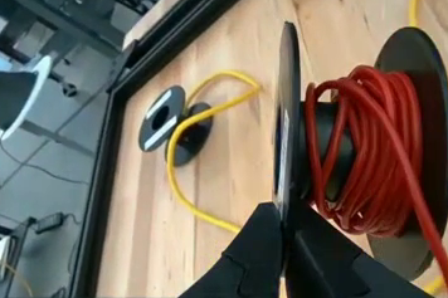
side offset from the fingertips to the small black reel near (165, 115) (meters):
left: 0.087
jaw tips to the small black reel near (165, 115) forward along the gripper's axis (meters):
0.274
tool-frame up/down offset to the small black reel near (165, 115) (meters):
down: 0.046
